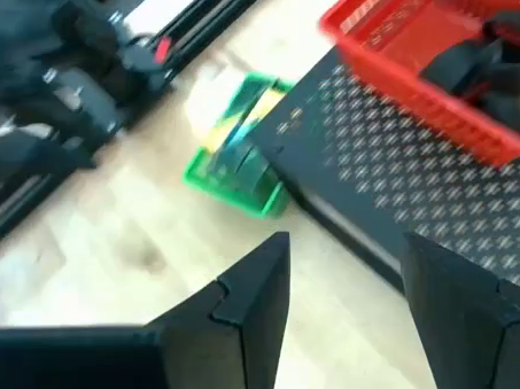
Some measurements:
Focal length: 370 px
> Sideways move to line up with the red basket seen at column 489, row 49, please. Tell me briefly.
Should be 0.096 m to the right.
> What depth would a depth sensor at the camera report for the red basket seen at column 489, row 49? Tell me briefly.
Roughly 0.228 m from the viewpoint.
